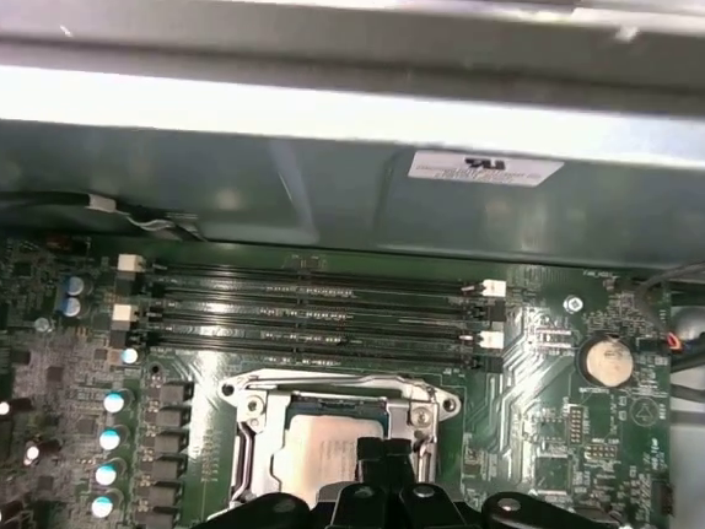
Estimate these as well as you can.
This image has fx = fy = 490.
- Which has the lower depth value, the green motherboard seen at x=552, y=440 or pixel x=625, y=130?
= pixel x=625, y=130
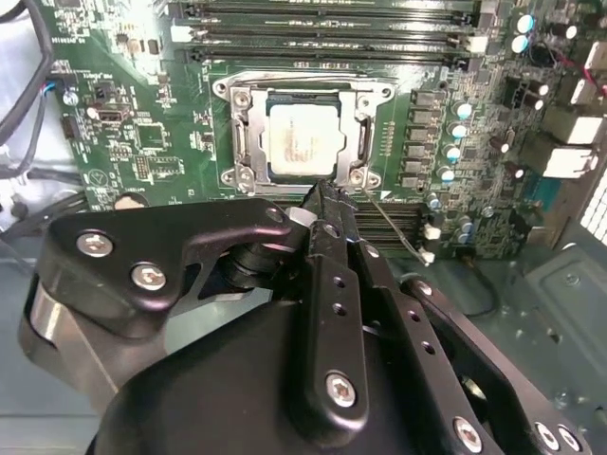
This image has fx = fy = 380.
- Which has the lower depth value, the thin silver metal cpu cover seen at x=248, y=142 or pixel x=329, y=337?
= pixel x=329, y=337
